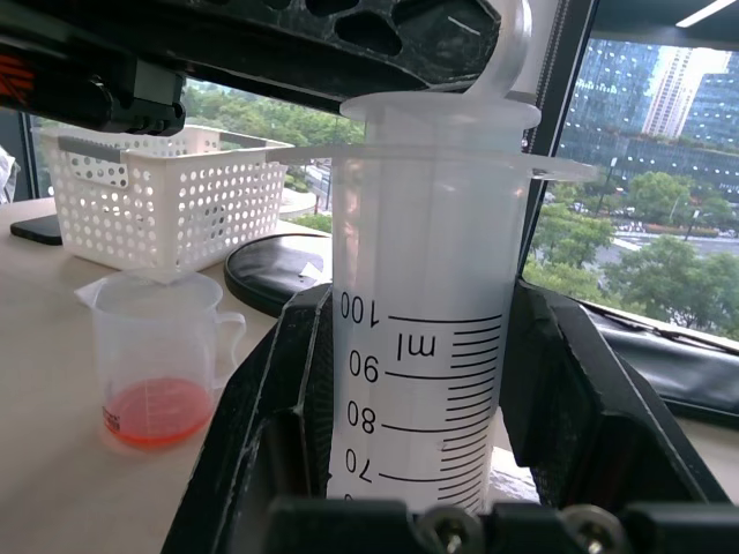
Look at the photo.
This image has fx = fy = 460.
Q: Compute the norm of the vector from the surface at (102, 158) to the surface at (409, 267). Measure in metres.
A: 0.408
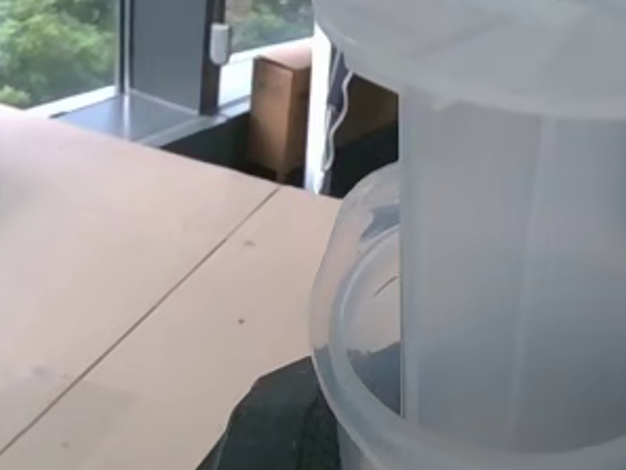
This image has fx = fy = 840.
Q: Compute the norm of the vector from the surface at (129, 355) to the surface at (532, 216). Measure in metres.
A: 0.365
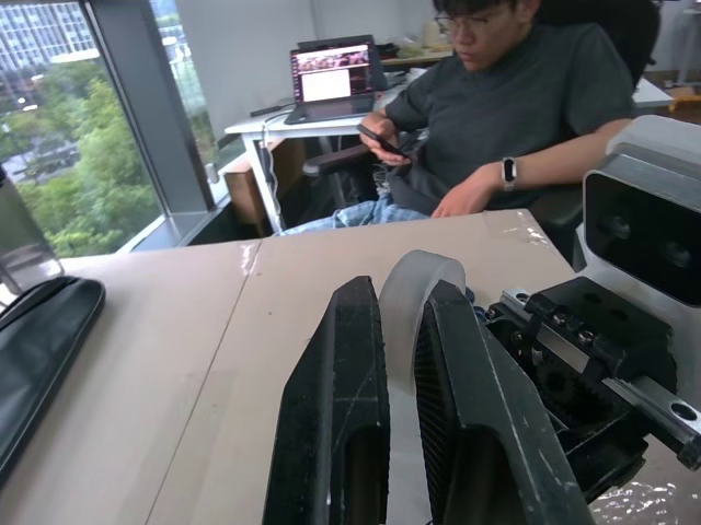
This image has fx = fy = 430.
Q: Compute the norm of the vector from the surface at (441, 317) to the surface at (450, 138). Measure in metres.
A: 0.981
